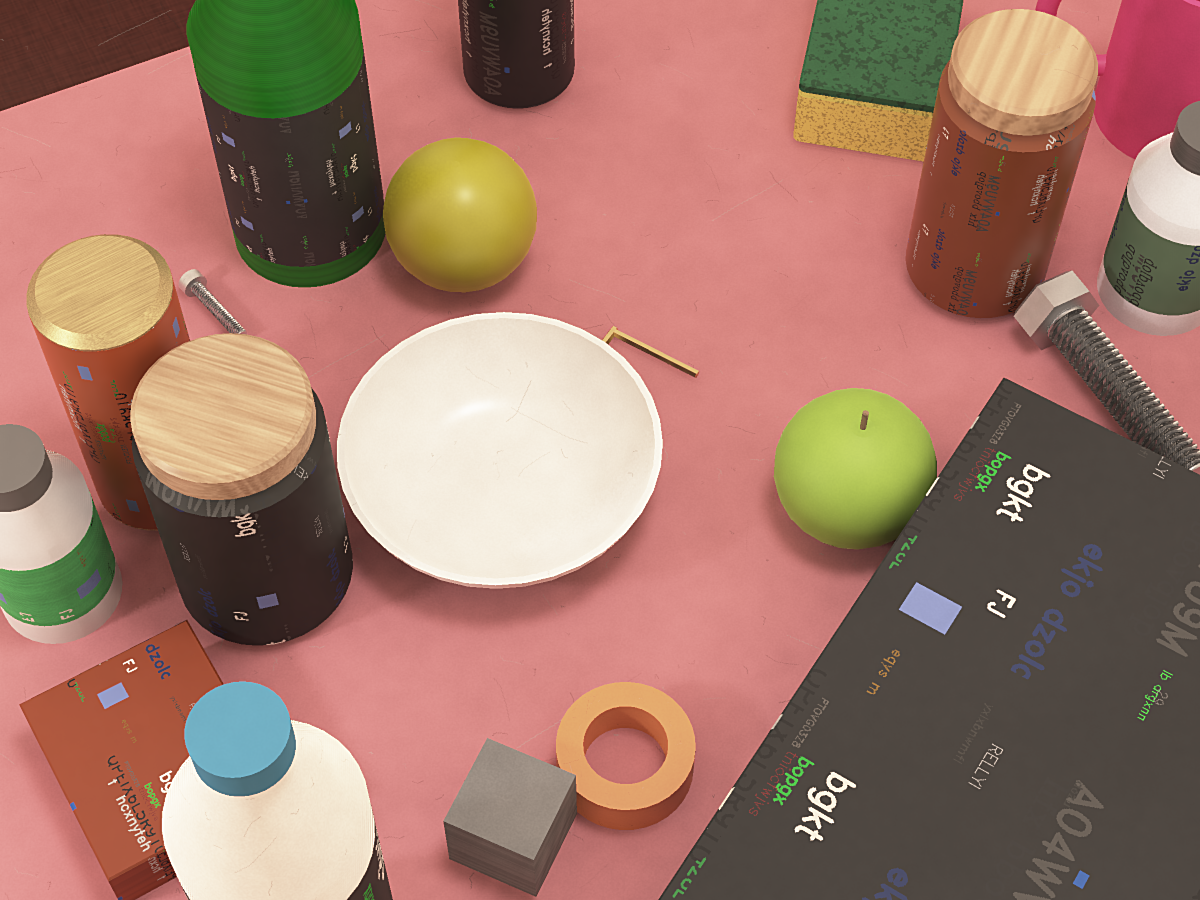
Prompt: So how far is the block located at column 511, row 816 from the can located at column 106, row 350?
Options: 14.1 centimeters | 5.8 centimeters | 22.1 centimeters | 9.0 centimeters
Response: 22.1 centimeters

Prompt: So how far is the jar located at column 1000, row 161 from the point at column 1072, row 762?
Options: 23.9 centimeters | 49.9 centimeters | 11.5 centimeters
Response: 23.9 centimeters

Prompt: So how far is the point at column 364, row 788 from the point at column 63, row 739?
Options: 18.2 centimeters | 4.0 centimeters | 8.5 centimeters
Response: 18.2 centimeters

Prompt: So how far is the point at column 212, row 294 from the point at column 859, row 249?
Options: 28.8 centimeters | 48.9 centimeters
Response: 28.8 centimeters

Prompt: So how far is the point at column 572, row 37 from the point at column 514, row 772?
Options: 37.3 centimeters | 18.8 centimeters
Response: 37.3 centimeters

